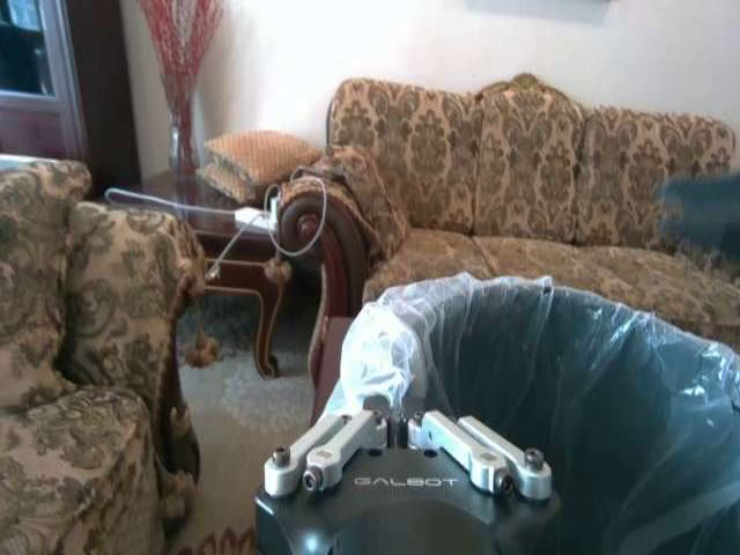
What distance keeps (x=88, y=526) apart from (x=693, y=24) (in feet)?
9.71

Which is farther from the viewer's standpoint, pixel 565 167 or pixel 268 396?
pixel 565 167

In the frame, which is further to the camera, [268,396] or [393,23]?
[393,23]

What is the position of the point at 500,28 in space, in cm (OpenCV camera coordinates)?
(68.9, -102.4, 205.3)

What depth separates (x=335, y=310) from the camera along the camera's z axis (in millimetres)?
1452

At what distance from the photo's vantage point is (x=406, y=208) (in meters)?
1.90

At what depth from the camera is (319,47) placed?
2072 mm

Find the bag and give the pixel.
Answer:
(376, 352)

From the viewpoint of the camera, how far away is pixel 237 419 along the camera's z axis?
4.805 feet

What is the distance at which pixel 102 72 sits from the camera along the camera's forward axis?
1.90 m

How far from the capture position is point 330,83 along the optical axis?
83.47 inches

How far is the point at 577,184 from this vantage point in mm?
1941

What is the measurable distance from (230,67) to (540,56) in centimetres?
173.2

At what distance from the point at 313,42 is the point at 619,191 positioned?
1719mm

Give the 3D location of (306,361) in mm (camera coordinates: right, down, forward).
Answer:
(-311, 289, 1730)

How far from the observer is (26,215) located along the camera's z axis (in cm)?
77.4

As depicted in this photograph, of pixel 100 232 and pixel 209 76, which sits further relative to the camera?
pixel 209 76

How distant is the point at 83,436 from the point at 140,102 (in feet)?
6.28
